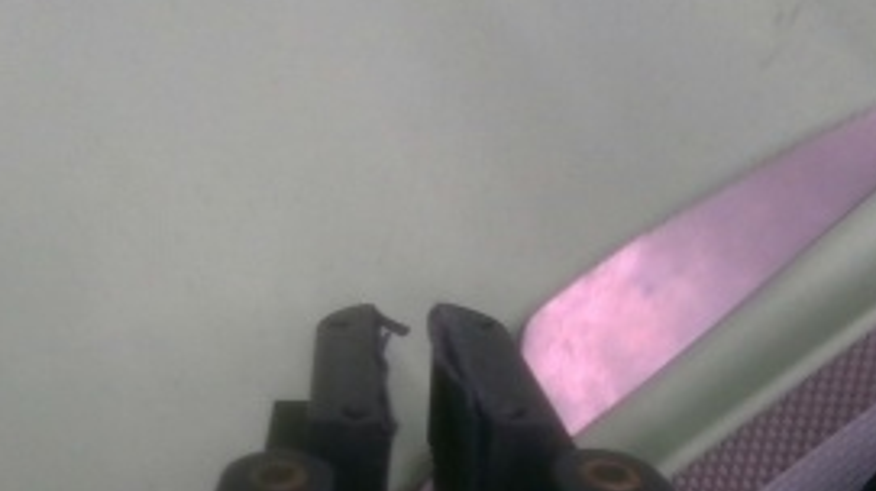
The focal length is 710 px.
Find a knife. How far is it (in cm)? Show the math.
Pixel: (631, 314)
Edges: (725, 188), (786, 264)
Span in pixels = √((786 - 725)² + (264 - 188)²) = 97 px
Actual span ≈ 1.7 cm
Depth = focal length × actual span / span in pixels = 710 × 1.7 / 97 = 12.4 cm
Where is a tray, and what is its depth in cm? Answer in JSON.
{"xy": [53, 153], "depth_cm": 13.2}
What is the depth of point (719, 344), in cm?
12.3
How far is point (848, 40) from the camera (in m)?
0.132
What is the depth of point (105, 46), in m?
0.134
